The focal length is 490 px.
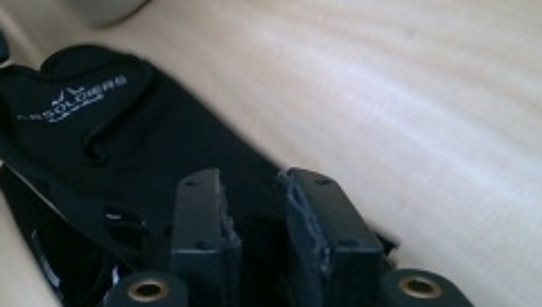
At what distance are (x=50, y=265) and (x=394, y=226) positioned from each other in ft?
0.452

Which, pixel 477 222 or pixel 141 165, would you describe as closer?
pixel 477 222

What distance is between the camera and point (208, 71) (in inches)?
9.77

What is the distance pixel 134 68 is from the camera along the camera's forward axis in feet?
0.740

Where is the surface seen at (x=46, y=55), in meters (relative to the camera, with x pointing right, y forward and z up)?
(-0.140, 0.294, 0.061)

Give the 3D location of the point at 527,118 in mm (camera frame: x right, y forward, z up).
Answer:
(93, 192, 12)

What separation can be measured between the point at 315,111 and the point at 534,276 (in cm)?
10.2

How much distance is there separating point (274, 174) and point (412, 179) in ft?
0.172

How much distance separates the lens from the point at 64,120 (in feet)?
0.664

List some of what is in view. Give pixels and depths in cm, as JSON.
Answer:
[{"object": "glove", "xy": [95, 118], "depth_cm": 20.7}]

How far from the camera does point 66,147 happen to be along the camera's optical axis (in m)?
0.196

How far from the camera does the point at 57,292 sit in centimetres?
19.4

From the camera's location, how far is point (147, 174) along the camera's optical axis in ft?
0.649

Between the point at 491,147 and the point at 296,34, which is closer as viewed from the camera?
the point at 491,147

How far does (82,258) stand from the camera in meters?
0.189

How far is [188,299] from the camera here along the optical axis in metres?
0.066

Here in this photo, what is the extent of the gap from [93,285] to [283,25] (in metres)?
0.153

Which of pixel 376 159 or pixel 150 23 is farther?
pixel 150 23
